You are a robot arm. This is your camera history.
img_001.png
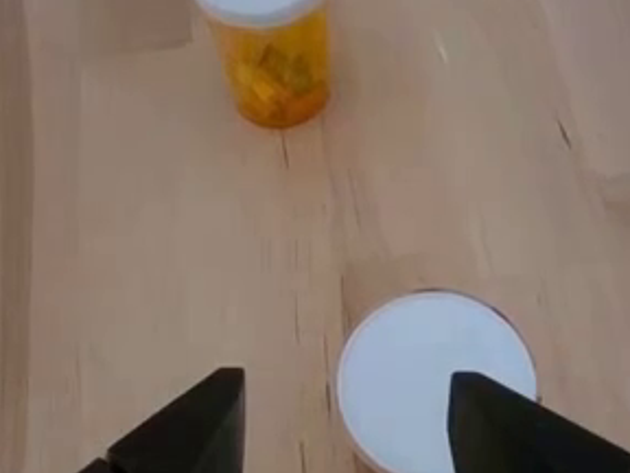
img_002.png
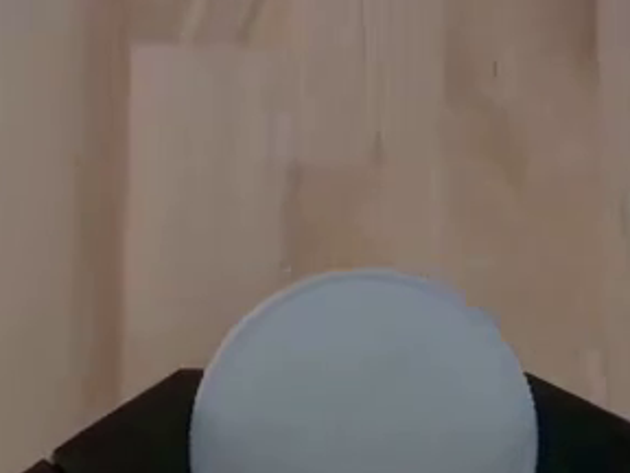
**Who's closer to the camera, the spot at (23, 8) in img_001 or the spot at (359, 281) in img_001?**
That would be the spot at (359, 281) in img_001.

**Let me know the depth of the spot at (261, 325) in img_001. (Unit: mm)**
Depth: 239 mm.

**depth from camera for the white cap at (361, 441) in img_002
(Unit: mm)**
Somewhere near 88 mm.

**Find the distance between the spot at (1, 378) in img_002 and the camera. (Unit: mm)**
About 197 mm.

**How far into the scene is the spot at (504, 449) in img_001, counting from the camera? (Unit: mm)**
84 mm, roughly.

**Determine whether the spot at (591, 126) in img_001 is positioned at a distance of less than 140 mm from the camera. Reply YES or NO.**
NO

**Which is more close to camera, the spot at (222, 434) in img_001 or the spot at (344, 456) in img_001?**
The spot at (222, 434) in img_001 is in front.

